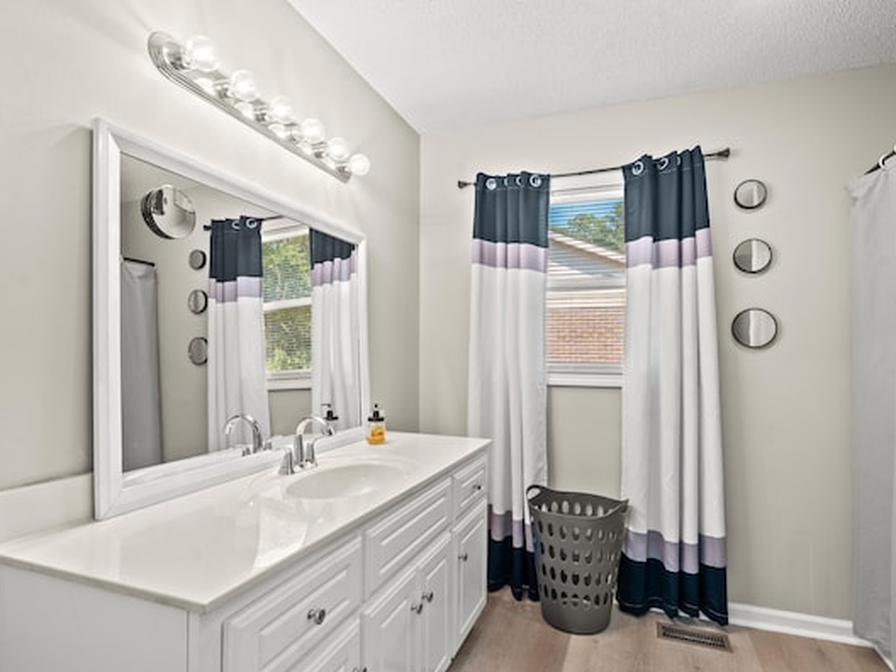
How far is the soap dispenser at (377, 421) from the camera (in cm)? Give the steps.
Edge pixels: (377, 404), (376, 445)
Real size ≈ 17.8 cm
Size in pixels = √((377 − 376)² + (445 − 404)²) = 41 px
Focal length ≈ 470 px
Depth = focal length × real size / size in pixels = 470 × 17.8 / 41 = 204.0 cm
